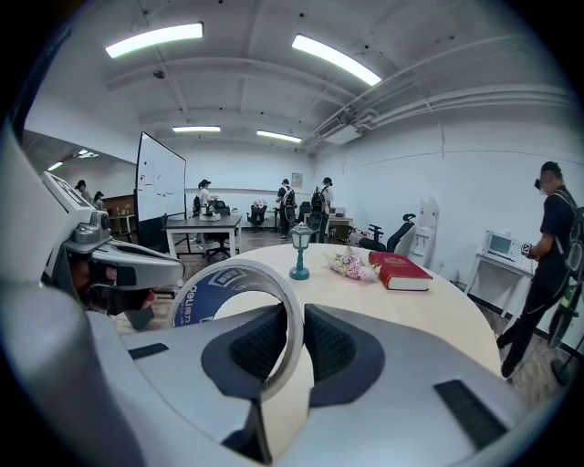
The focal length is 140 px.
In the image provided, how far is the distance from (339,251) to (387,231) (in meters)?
2.521

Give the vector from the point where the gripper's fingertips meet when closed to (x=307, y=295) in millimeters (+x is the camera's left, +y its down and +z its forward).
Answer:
(-48, 117, 281)

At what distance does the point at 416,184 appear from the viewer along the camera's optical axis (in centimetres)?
197.0

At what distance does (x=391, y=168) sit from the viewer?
7.999 ft

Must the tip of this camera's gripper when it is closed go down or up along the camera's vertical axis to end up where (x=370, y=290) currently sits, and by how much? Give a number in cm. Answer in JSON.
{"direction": "down", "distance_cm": 12.1}

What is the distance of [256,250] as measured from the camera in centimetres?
74.0

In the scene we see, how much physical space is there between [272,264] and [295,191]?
16.728 feet

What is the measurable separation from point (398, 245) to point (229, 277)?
276.3 centimetres

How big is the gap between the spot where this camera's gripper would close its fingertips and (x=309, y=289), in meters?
0.332

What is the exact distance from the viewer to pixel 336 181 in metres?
4.219

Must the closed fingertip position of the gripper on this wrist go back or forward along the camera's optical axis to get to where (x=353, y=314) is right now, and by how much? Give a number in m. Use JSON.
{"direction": "back", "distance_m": 0.026}

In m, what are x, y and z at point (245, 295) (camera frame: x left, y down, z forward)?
(0.140, 0.165, 0.367)

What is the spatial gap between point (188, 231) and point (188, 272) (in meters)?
0.943

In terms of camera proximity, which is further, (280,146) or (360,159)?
(280,146)

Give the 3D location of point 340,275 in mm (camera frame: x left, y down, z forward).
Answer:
(-180, 145, 507)

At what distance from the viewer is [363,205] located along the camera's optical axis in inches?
127.58

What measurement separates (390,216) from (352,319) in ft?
10.562

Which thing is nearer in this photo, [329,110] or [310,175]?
[329,110]

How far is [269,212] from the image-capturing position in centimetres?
501.0

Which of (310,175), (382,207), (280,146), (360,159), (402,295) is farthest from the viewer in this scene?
(310,175)

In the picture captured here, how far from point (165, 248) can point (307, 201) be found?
16.347 feet

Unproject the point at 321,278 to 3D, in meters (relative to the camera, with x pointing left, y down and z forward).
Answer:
(-0.100, 0.149, 0.482)

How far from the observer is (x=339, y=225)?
114.76 inches

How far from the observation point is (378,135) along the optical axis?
2.598 meters

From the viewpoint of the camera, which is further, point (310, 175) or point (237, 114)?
point (310, 175)

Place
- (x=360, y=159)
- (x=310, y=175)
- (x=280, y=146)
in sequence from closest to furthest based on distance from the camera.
(x=360, y=159)
(x=280, y=146)
(x=310, y=175)

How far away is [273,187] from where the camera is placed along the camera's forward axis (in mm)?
4916
